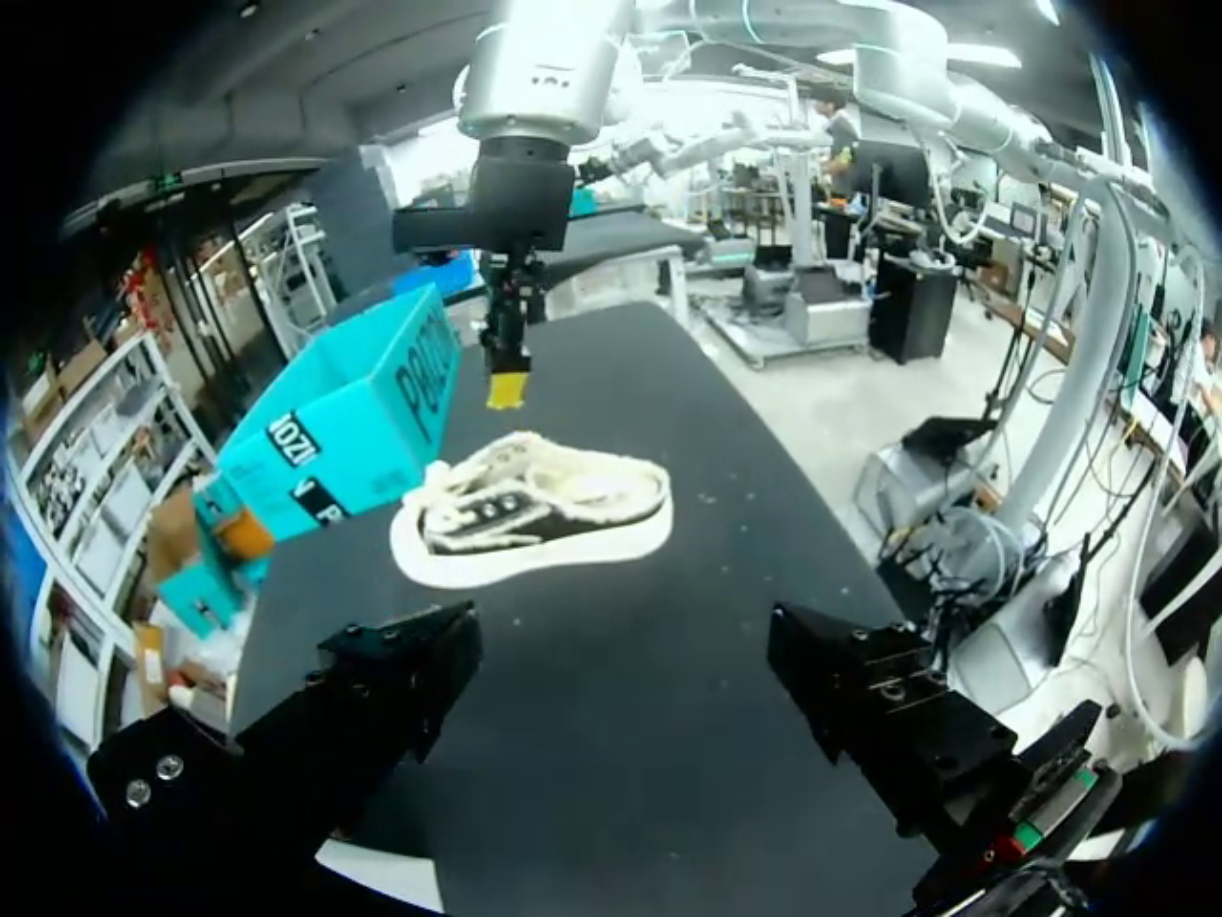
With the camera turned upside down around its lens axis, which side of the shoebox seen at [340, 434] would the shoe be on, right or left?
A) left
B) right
A)
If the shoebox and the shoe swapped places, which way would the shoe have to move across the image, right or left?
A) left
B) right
A)
